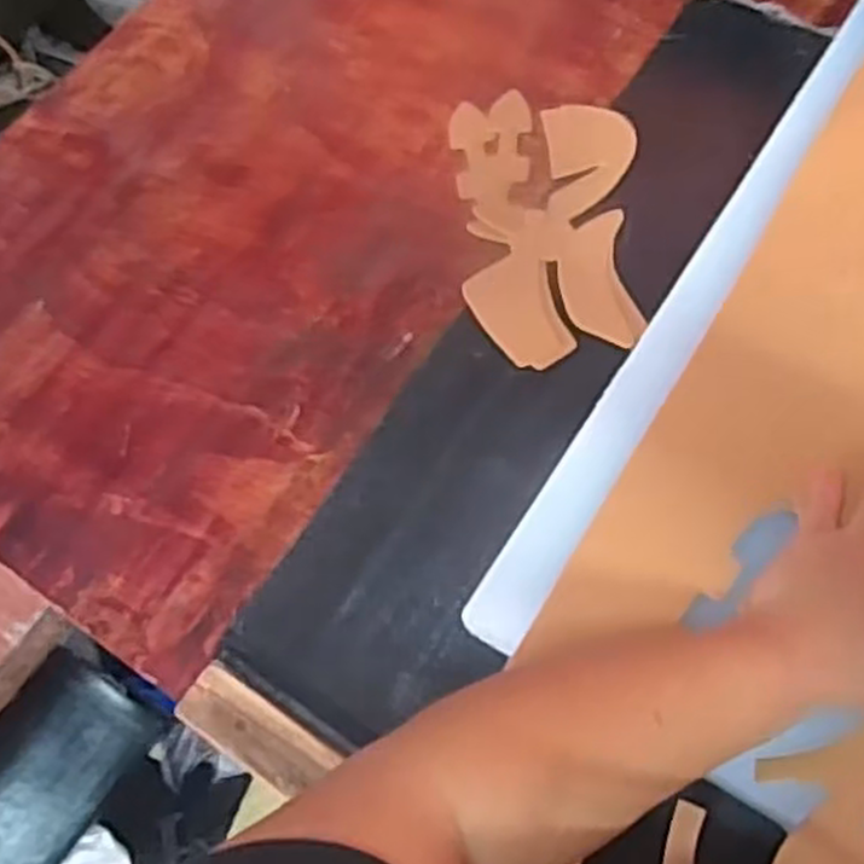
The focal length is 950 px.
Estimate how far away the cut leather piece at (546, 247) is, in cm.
64.3
